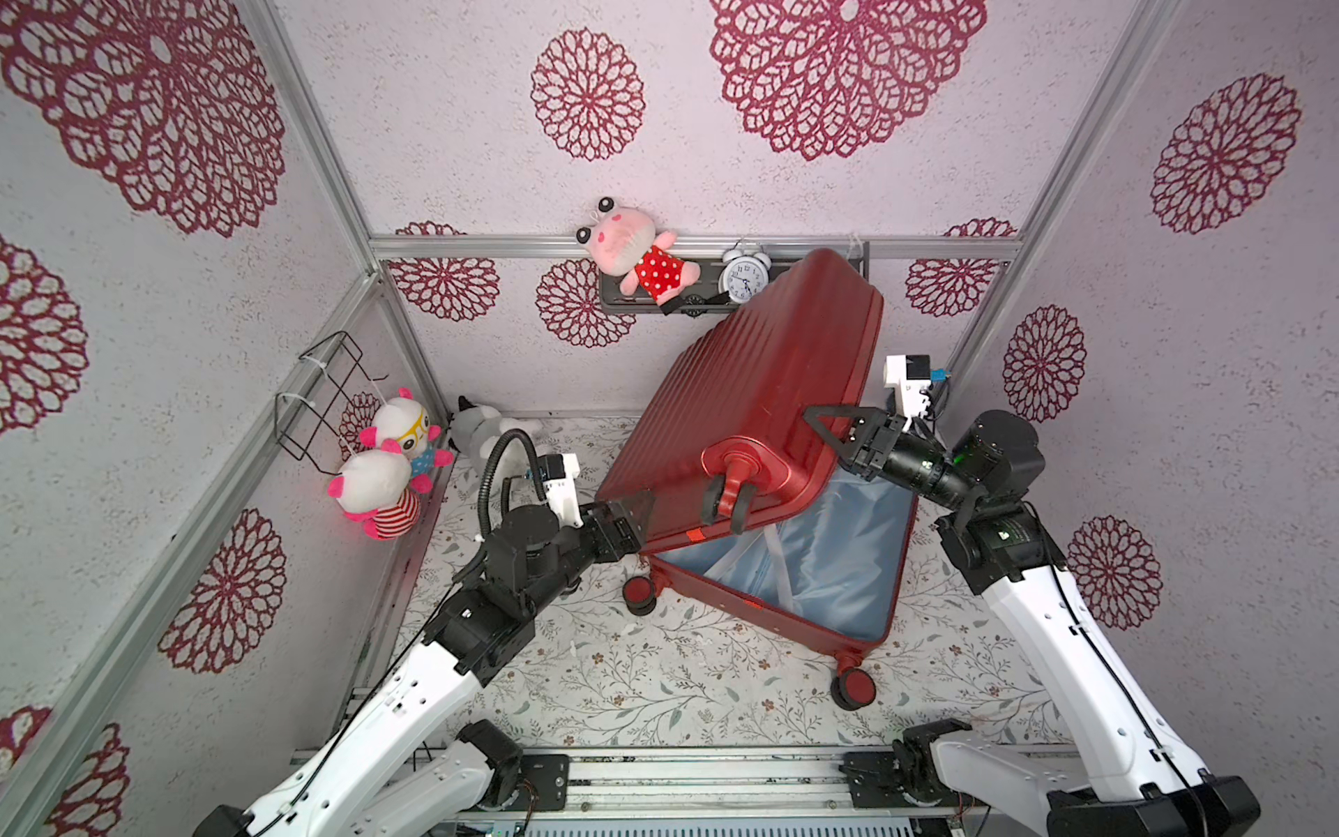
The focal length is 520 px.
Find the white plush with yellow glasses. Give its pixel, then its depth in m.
(400, 425), 0.952 m
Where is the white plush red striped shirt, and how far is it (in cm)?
(370, 486), 86.7 cm
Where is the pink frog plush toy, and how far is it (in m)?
(630, 247), 0.849 m
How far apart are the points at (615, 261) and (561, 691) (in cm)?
70.8
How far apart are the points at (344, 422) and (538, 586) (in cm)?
59.0
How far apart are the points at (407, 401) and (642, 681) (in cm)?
66.3
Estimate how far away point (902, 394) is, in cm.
57.1
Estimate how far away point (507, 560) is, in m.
0.48
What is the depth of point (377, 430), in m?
0.95
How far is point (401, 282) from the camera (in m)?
1.01
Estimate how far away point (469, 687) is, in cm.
48.7
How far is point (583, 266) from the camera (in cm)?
99.5
